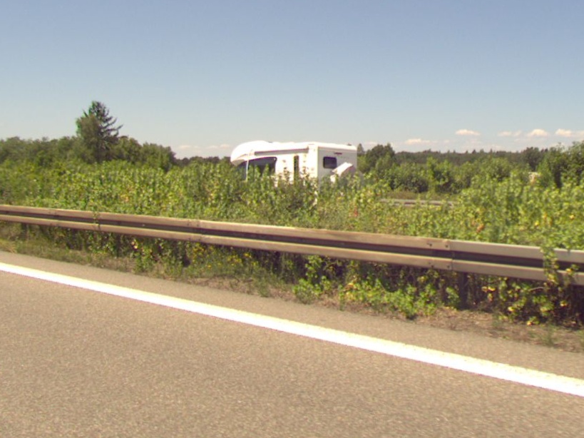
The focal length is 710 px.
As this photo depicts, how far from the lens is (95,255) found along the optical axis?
461 inches

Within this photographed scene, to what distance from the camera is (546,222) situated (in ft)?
24.2

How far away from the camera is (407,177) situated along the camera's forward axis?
24747 mm

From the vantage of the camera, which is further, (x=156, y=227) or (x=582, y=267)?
(x=156, y=227)

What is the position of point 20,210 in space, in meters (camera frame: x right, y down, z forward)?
(-4.89, -0.19, 13.41)

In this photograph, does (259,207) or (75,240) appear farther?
(75,240)

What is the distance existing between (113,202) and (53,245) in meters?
1.92

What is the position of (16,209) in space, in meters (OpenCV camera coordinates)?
(-5.51, -0.22, 14.88)

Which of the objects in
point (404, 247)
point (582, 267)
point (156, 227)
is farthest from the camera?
point (156, 227)

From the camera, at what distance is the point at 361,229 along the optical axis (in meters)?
8.58

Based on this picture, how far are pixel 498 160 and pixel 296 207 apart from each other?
1186 inches

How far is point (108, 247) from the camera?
12.0m

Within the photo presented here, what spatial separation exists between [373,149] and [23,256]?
14541mm

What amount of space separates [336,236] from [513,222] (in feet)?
6.20

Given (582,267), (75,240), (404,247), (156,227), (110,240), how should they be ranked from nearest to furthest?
(582,267) → (404,247) → (156,227) → (110,240) → (75,240)

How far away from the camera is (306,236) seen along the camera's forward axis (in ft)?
26.8

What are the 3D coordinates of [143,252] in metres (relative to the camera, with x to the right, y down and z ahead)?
(-2.20, 0.47, 10.99)

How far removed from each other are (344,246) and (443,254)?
1346 millimetres

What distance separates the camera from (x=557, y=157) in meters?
34.0

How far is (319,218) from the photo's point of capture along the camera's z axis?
9374 mm

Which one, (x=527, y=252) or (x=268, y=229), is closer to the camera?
(x=527, y=252)

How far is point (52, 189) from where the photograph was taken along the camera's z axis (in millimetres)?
13785

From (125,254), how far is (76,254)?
128 cm
